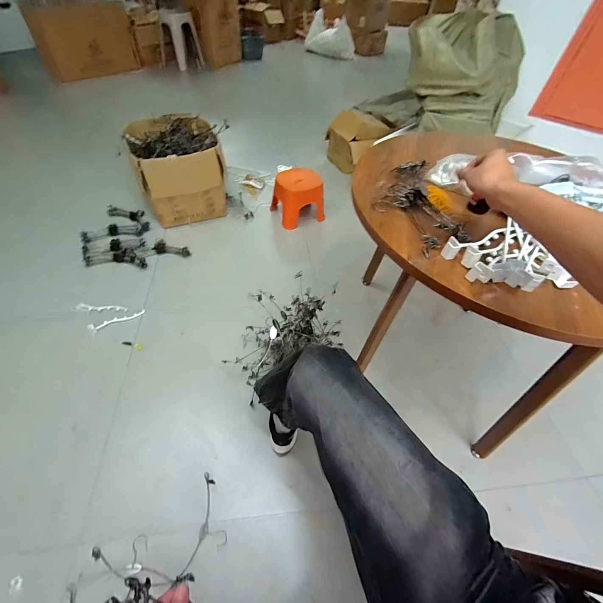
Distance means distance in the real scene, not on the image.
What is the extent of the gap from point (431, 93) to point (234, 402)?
1.741 m

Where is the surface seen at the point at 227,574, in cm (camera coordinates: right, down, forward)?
(-18.9, 70.4, 77.8)

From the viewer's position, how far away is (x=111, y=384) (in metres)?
1.078

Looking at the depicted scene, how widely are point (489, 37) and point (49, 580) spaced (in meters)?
2.533

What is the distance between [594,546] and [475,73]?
1.854m

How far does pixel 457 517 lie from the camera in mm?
442

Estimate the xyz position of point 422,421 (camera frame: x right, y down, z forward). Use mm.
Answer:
(419, 415, 1042)

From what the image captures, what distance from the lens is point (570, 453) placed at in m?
1.027

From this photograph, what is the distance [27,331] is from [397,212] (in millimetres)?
1320

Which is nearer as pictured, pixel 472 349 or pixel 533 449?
pixel 533 449

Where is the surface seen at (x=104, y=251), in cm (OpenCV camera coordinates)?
(-92.8, -23.7, 142.6)

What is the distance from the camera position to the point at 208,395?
1.075m

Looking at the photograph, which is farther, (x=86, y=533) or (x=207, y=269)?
(x=207, y=269)

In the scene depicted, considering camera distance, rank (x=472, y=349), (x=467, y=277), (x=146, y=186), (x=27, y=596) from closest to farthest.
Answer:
(x=467, y=277) → (x=27, y=596) → (x=472, y=349) → (x=146, y=186)

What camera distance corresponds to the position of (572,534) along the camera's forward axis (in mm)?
869

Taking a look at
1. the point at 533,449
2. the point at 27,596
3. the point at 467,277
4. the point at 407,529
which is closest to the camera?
the point at 407,529

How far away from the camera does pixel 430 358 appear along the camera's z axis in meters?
1.221

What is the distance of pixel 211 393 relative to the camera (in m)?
1.079

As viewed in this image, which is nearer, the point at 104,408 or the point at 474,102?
the point at 104,408

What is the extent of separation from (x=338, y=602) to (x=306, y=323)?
0.750 m

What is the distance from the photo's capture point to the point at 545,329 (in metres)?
0.478

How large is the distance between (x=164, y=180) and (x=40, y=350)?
87.3 cm

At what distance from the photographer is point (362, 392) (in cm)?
53.5
